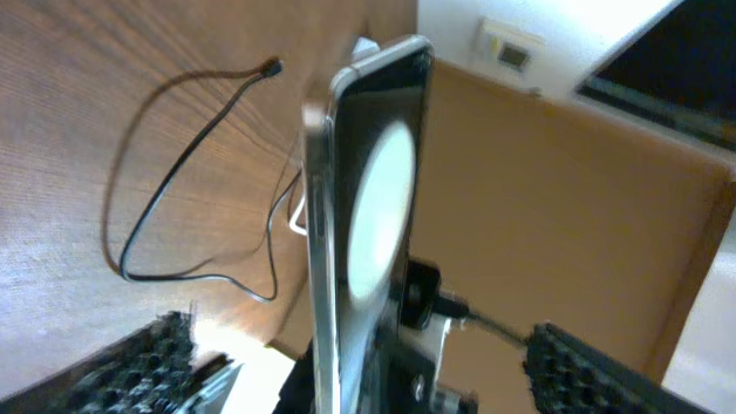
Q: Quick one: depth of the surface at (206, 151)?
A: 32.5 cm, roughly.
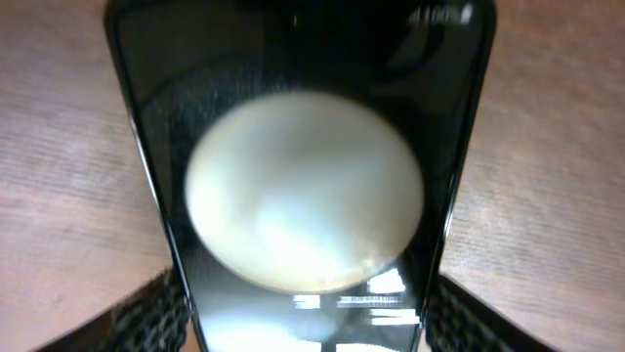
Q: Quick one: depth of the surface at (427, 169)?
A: 7.6 cm, roughly.
